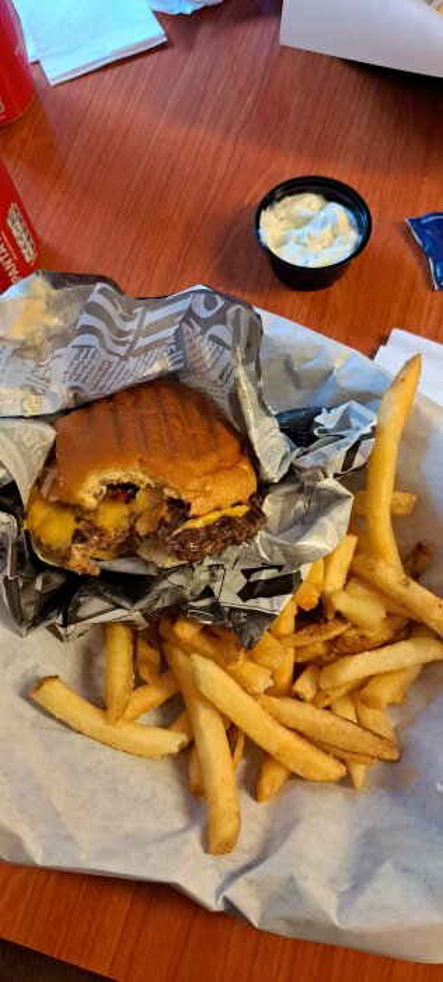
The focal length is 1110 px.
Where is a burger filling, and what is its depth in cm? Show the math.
Location: (135, 526)
Edge pixels: (28, 529), (264, 521)
Span in the image = √((264 − 28)² + (529 − 521)²) = 236 px
Physical span ≈ 11.0 cm
Distance from the camera = focal length × physical span / span in the image = 1110 × 11.0 / 236 = 51.7 cm
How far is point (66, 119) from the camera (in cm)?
73.0
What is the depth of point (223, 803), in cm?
48.9
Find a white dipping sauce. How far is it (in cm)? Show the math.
Location: (309, 230)
Edge pixels: (260, 222), (359, 239)
Span in the image = √((359 − 260)² + (239 − 222)²) = 100 px
Physical span ≈ 5.7 cm
Distance from the camera = focal length × physical span / span in the image = 1110 × 5.7 / 100 = 63.3 cm
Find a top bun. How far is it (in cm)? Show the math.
Location: (153, 449)
Edge pixels: (56, 444), (248, 456)
Span in the image = √((248 − 56)² + (456 − 444)²) = 192 px
Physical span ≈ 8.9 cm
Distance from the camera = focal length × physical span / span in the image = 1110 × 8.9 / 192 = 51.5 cm
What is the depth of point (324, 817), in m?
0.510
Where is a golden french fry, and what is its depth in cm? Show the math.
Location: (389, 462)
Edge pixels: (377, 557), (411, 358)
Span in the image = √((411 − 377)² + (557 − 358)²) = 202 px
Physical span ≈ 9.3 cm
Distance from the camera = focal length × physical span / span in the image = 1110 × 9.3 / 202 = 51.1 cm
